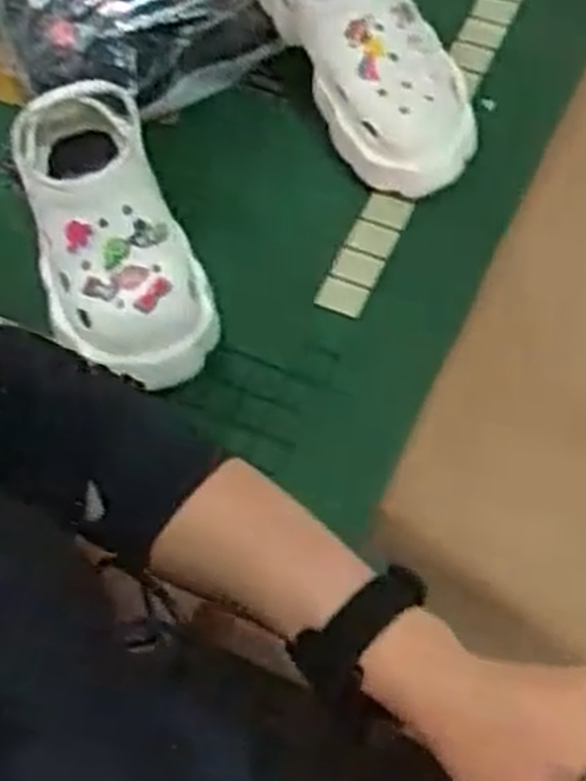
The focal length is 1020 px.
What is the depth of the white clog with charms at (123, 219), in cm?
80.1
